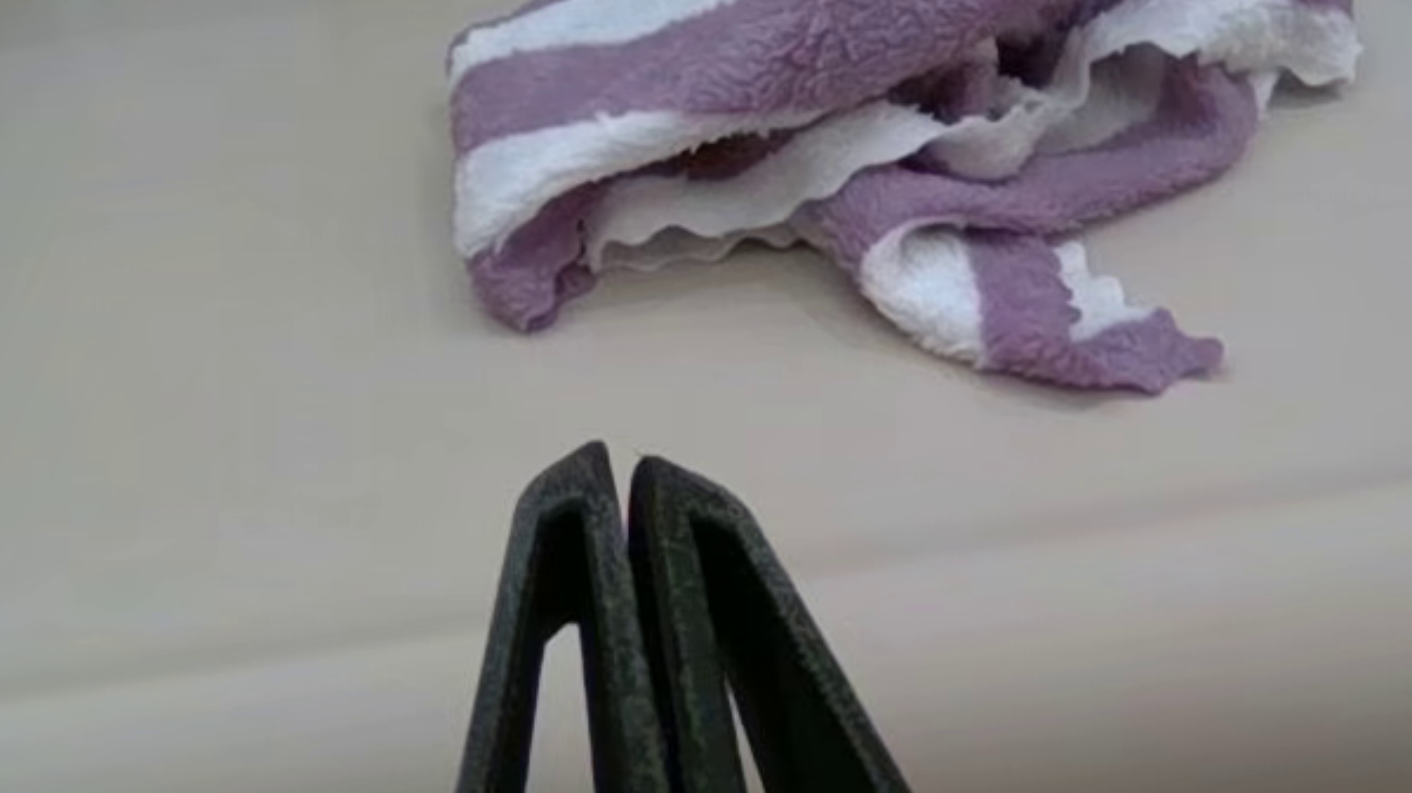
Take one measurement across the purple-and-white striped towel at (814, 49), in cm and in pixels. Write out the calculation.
True span ≈ 18.2 cm
Edge pixels: (455, 49), (1356, 49)
Span in the image = 1356 − 455 = 901 px
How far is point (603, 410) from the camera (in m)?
0.26
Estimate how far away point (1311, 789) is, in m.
0.23
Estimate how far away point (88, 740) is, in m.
0.21
